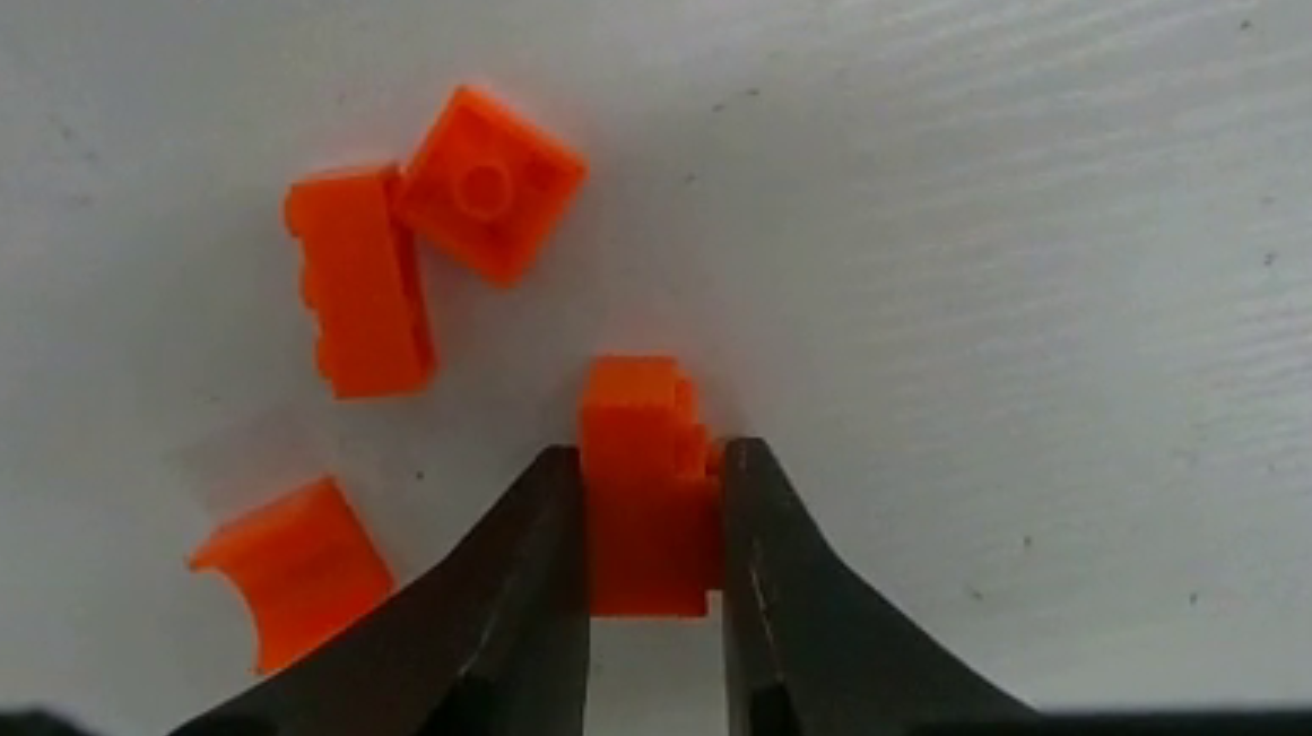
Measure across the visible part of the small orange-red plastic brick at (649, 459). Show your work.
Real size ≈ 2.8 cm
Opposite edges: (649, 357), (649, 615)
Size in pixels = 615 - 357 = 258 px
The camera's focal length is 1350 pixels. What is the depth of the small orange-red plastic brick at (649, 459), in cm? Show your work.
Distance from the camera = focal length · real size / size in pixels = 1350 · 2.8 / 258 = 14.7 cm
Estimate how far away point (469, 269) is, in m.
0.15
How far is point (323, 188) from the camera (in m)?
0.14
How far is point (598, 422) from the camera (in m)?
0.14
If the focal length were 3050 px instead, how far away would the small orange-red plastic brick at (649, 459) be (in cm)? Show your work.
Distance from the camera = focal length · real size / size in pixels = 3050 · 2.8 / 258 = 33.1 cm
